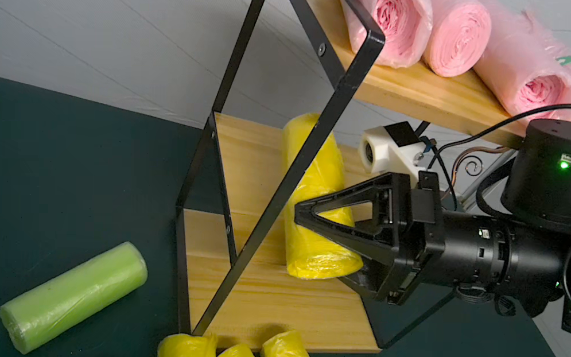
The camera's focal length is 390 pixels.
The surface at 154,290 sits 45.3 cm from the camera.
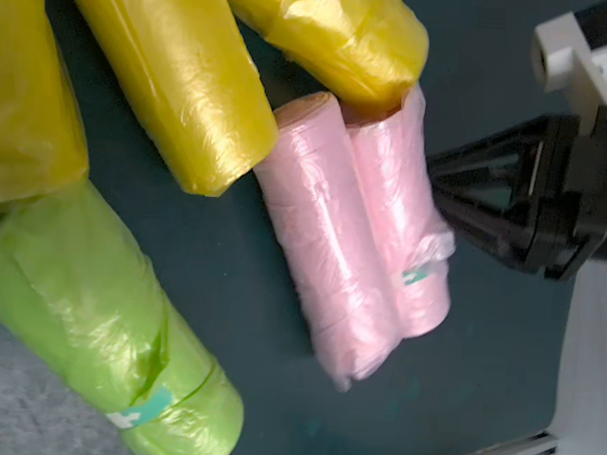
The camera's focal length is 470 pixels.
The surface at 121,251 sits 15.9 cm from the camera.
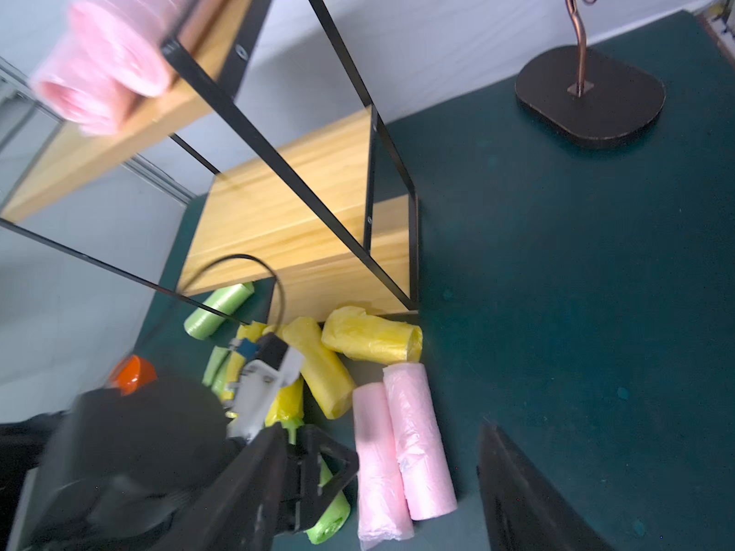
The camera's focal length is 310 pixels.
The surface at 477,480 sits 33.0 cm from the camera.
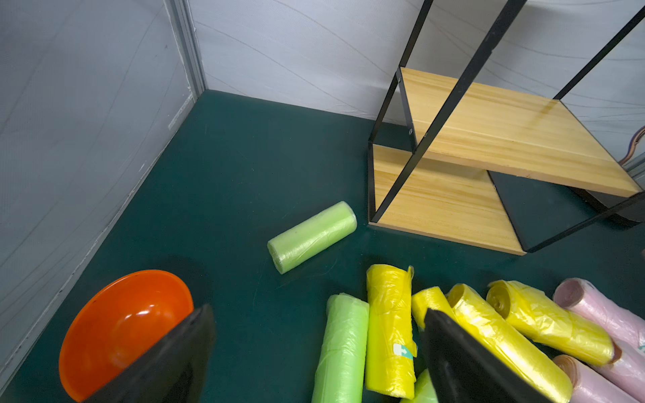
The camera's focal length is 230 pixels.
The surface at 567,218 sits 47.6 cm from the camera.
